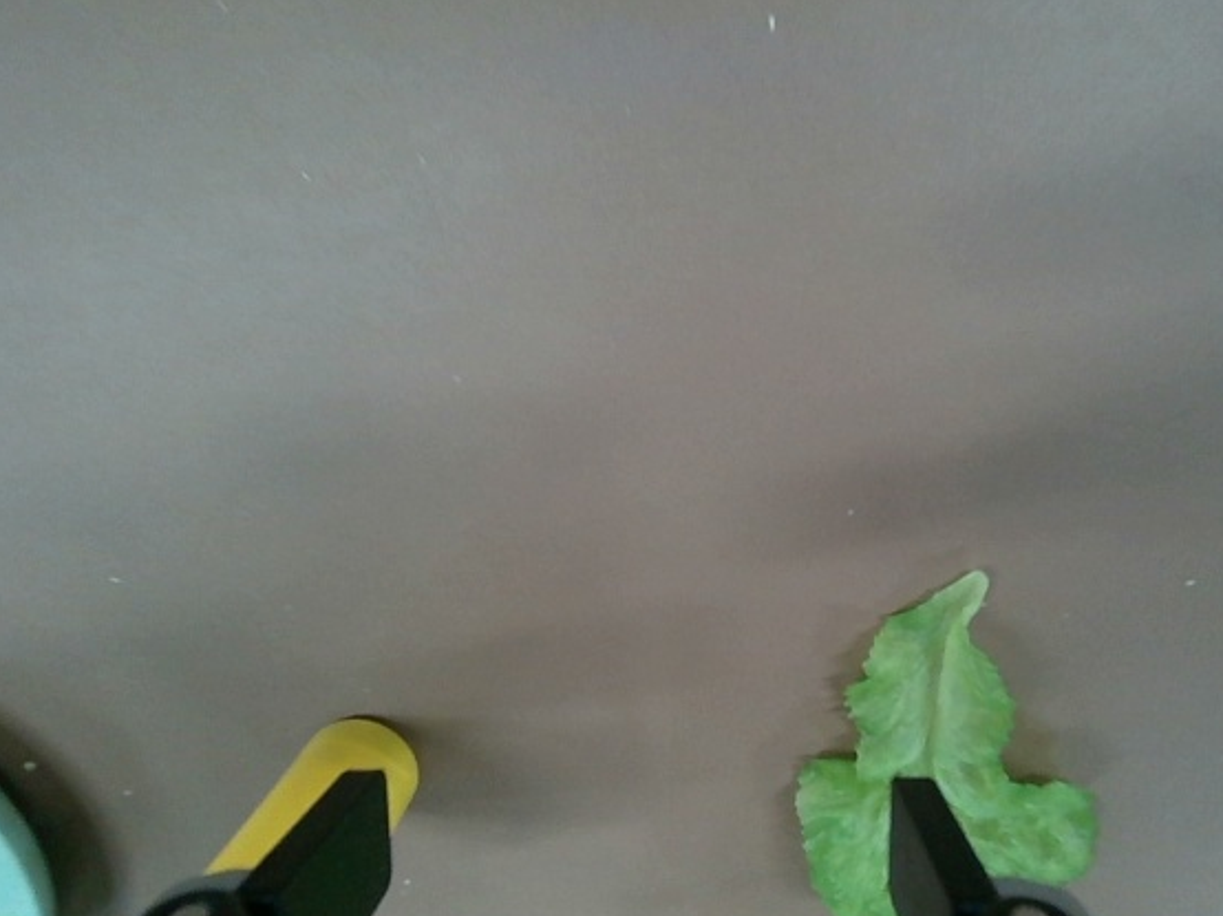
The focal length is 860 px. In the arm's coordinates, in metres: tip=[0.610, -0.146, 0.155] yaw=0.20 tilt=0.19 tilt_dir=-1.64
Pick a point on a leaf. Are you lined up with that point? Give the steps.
Leaf: at (941, 733)
Spot straight below the gripper: (691, 520)
Offset right in the image ≈ 0.094 m
Offset up in the image ≈ -0.079 m
Image right, in the arm's axes = (cos(yaw), sin(yaw)) = (cos(0.20), sin(0.20)) = (0.980, 0.199)
Image up, in the arm's axes = (-sin(yaw), cos(yaw)) = (-0.199, 0.980)
Move = offset right × image right + offset up × image up = 0.094 × (0.980, 0.199) + (-0.079) × (-0.199, 0.980) = (0.108, -0.059) m
Target = tip + move = (0.610, -0.146) + (0.108, -0.059) = (0.718, -0.205) m
Distance to move = √(0.108² + (-0.059)²) = 0.123 m
Lined up (within 0.02 m)? 0.123 ≥ 0.02, so no
